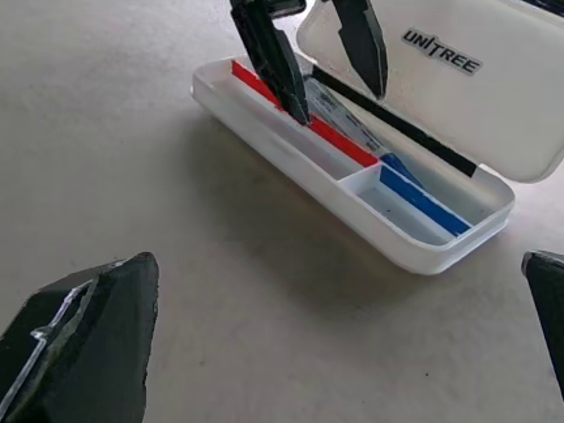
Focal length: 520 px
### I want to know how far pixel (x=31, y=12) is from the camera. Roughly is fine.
407 millimetres.

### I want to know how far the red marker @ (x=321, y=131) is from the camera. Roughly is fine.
307 millimetres.

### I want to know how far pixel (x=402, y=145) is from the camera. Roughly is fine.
311 millimetres.

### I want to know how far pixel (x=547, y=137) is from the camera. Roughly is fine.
267 millimetres.

